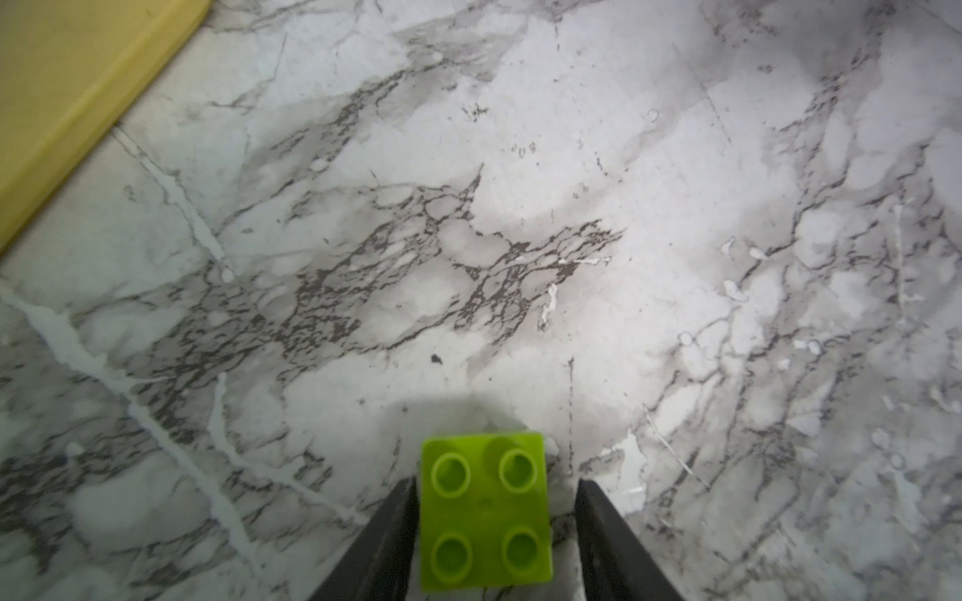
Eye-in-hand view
### Figure out the distance from the fingertips to the loose lime lego brick at (486, 513). Use centimeters. A rough figure will do.
2

